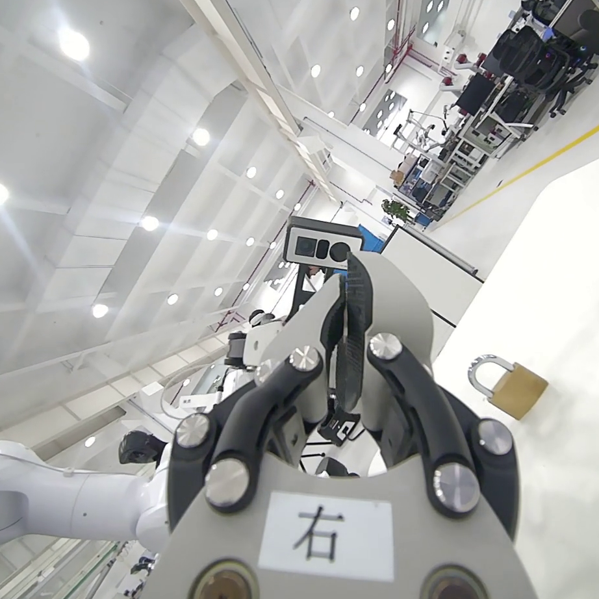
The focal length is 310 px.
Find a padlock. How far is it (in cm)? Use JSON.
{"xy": [518, 389], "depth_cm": 27.3}
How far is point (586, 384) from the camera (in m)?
0.231
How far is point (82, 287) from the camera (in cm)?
318.0
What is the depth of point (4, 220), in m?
2.313
